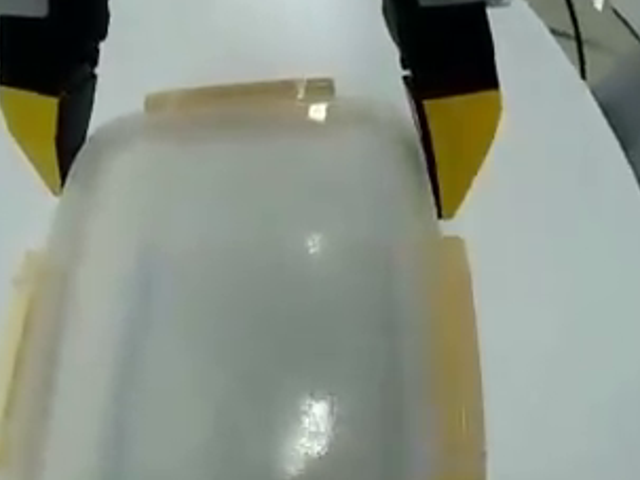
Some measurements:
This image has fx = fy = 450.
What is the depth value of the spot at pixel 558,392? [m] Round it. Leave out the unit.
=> 0.16
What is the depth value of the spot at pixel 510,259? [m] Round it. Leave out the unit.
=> 0.19
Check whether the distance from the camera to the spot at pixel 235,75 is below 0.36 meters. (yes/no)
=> yes
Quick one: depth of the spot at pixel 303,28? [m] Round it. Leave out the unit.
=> 0.28
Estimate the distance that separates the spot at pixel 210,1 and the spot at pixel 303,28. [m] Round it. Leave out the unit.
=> 0.09
